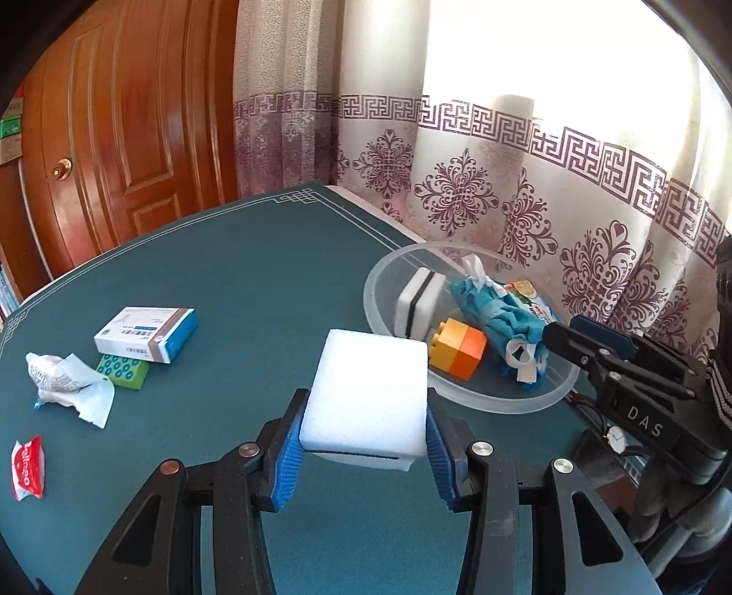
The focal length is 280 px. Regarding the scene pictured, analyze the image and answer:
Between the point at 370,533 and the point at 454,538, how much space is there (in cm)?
5.6

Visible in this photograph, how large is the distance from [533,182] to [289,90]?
0.473m

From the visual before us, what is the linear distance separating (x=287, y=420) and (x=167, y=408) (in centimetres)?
16.8

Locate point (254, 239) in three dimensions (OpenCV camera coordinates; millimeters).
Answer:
(-163, -118, 367)

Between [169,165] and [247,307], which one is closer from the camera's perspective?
[247,307]

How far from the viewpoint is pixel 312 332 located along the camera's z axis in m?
0.256

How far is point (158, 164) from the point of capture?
620 mm

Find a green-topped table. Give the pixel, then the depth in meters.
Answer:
[256,274], 0.311 meters

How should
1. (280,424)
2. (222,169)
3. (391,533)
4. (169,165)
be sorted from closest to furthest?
(280,424) → (391,533) → (169,165) → (222,169)

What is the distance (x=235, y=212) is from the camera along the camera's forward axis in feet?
1.412

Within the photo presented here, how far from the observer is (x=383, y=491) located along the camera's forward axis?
163mm

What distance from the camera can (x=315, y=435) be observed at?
9.2 cm

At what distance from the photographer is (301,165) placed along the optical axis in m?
0.517

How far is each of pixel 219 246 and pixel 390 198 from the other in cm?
35.7

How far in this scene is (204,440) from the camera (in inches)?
6.73

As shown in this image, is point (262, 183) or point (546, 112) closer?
point (546, 112)

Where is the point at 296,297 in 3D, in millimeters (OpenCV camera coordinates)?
(-76, -26, 289)

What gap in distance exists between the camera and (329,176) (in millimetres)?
577
